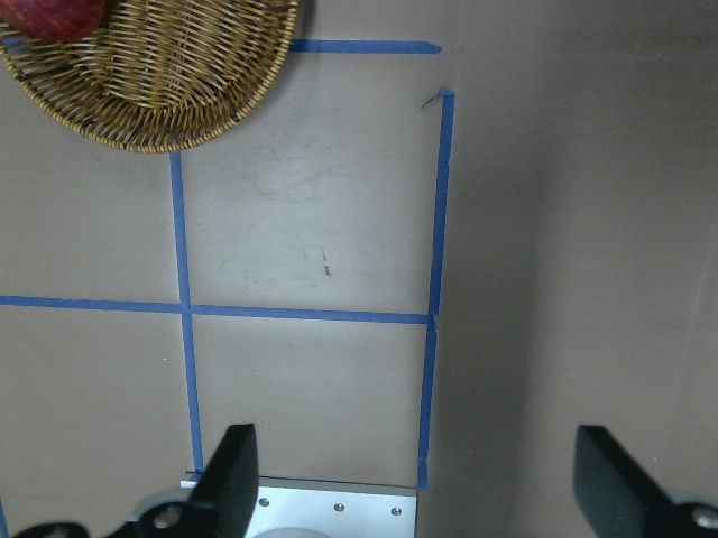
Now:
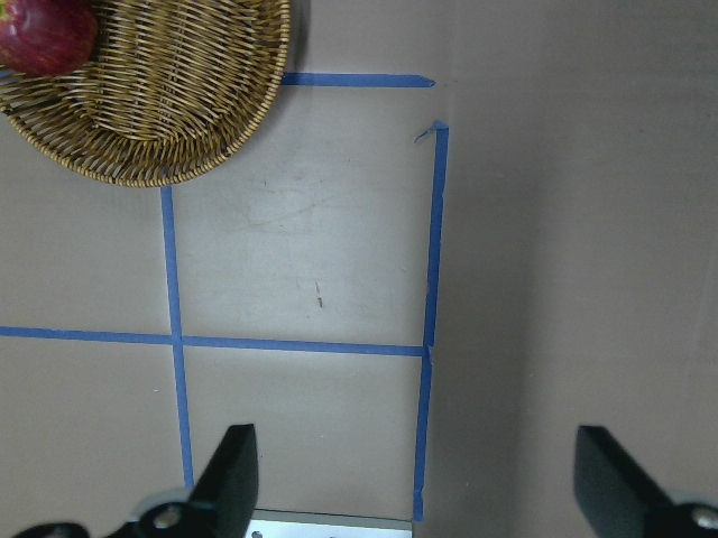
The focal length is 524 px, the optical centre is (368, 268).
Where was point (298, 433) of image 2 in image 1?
[305, 401]
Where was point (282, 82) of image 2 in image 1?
[290, 47]
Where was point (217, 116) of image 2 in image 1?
[226, 82]
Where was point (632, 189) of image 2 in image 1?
[635, 156]
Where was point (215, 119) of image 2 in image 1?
[225, 86]
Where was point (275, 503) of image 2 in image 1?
[282, 471]
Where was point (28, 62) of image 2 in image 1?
[41, 25]
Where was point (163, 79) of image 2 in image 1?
[172, 45]
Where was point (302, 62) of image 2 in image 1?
[310, 28]
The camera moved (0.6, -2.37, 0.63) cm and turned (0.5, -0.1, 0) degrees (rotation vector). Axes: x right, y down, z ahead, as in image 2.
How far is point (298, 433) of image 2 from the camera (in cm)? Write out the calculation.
Same point in image 1: (305, 401)
Lens distortion: small
Corrected for the turn = (305, 401) rotated by (-0.5, 0.1, 0) degrees = (306, 406)
Shift in y = 406 - 433 = -27 px
Pixels from centre = 406 - 268 = 138 px
Depth = (focal length * move down - pixels from centre * move ahead) / shift = (524 * (-2.37) - 138 * 0.63) / (-27) = (-1241.88 - 86.94) / (-27) = -1328.82 / (-27) = 49.2 cm
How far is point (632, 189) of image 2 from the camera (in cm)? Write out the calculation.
Same point in image 1: (635, 156)
Lens distortion: small
Corrected for the turn = (635, 156) rotated by (-0.5, 0.1, 0) degrees = (636, 161)
Shift in y = 161 - 189 = -28 px
Pixels from centre = 161 - 268 = -107 px
Depth = (focal length * move down - pixels from centre * move ahead) / shift = (524 * (-2.37) - (-107) * 0.63) / (-28) = (-1241.88 - (-67.41)) / (-28) = -1174.47 / (-28) = 41.9 cm
